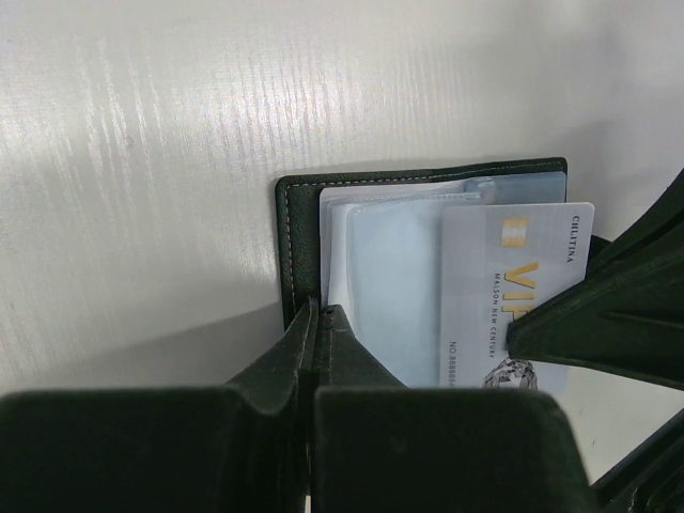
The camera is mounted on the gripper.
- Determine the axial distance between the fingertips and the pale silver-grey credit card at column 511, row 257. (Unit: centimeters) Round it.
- 2 centimeters
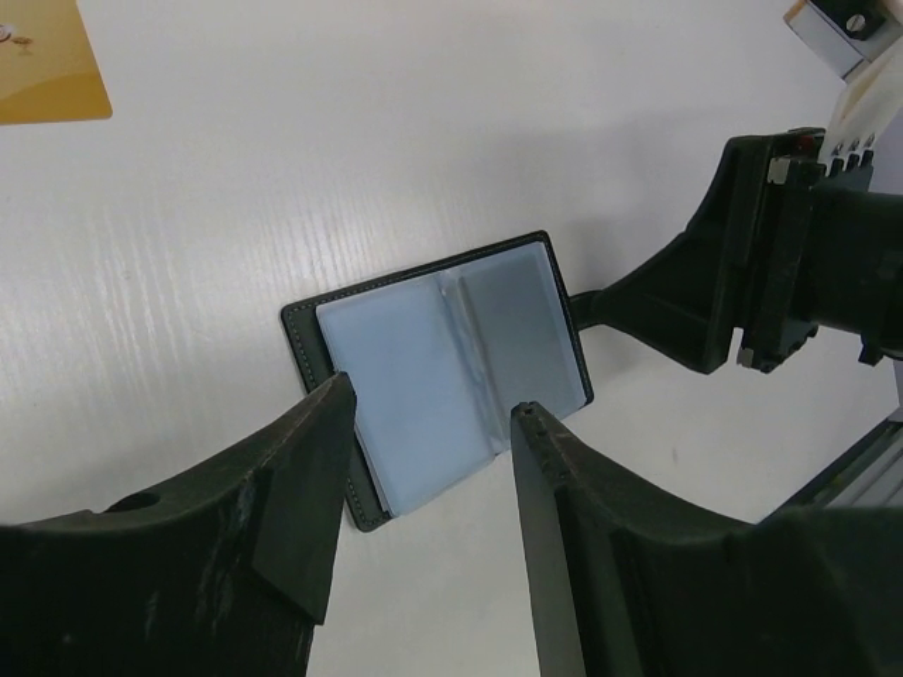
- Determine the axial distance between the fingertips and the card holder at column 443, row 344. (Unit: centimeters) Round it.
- 9 centimeters
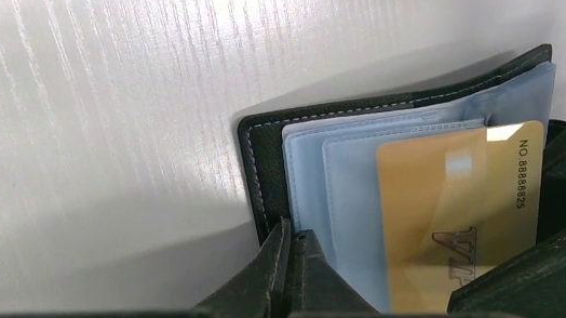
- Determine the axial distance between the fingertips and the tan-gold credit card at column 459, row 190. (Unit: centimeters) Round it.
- 1 centimeter
